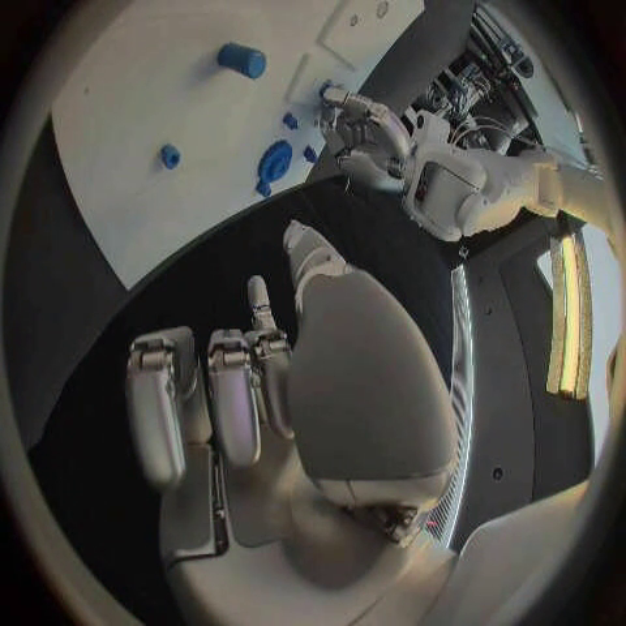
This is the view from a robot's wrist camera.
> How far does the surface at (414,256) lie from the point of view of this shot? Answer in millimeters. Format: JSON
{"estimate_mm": 1436}
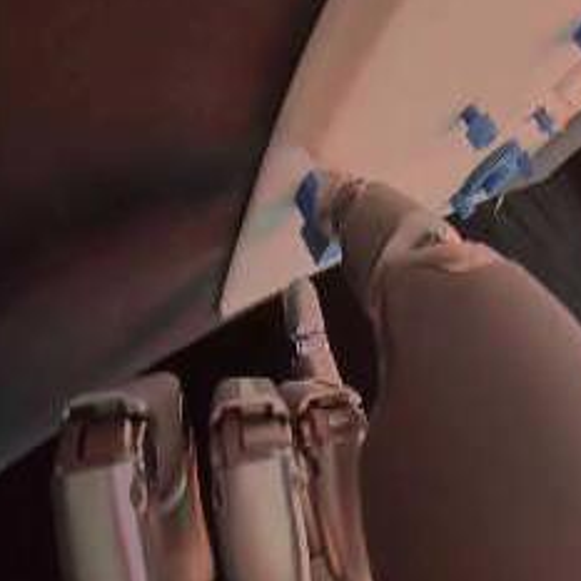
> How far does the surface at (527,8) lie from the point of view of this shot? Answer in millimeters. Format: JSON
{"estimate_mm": 83}
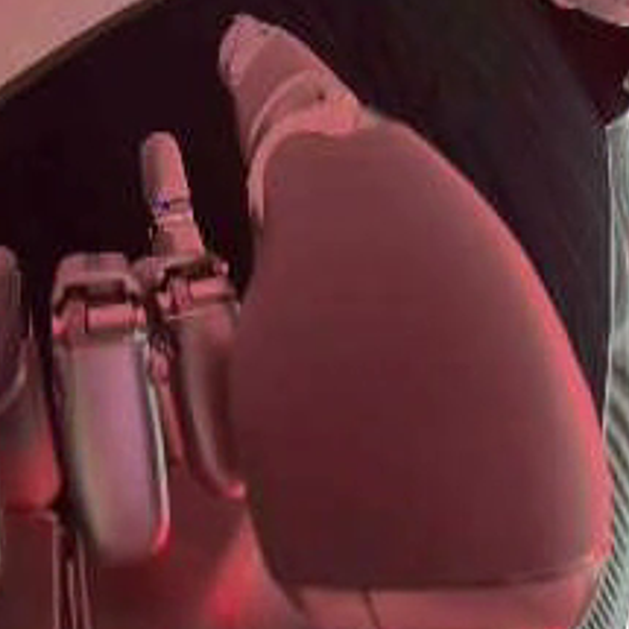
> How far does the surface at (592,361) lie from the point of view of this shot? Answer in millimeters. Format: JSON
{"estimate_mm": 1421}
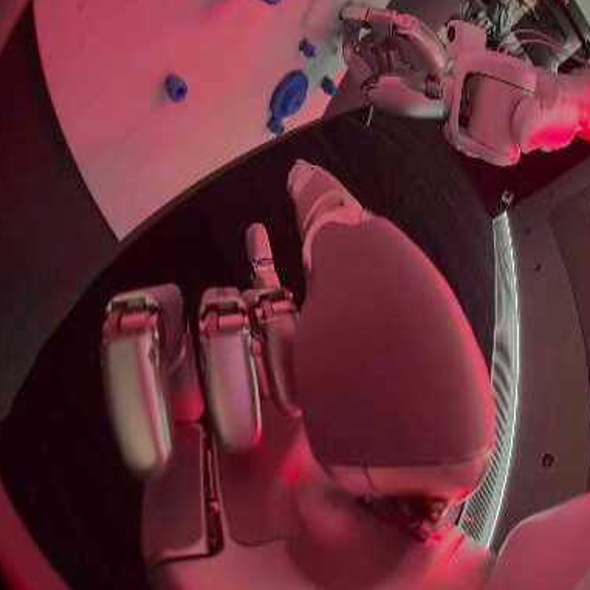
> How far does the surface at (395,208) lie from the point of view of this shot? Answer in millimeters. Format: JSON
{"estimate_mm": 950}
